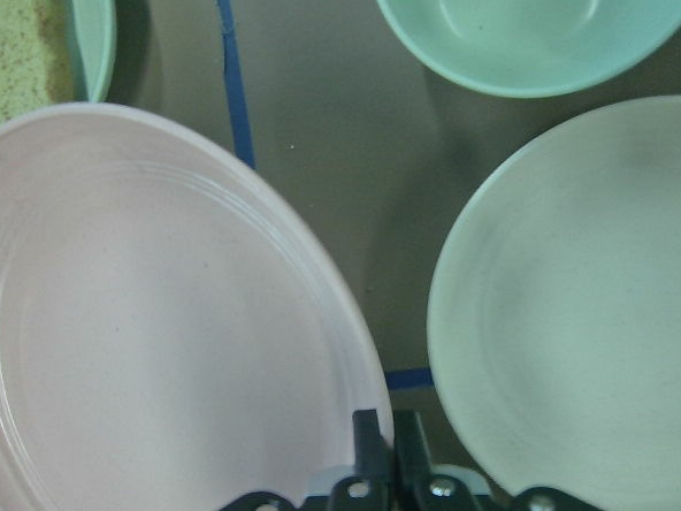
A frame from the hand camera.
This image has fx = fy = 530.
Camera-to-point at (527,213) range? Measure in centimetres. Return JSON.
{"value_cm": 25.5}
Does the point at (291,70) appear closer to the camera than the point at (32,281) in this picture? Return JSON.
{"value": false}
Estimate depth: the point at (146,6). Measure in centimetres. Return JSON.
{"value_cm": 29.2}
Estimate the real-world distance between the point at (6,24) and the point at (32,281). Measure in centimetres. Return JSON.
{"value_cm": 16.4}
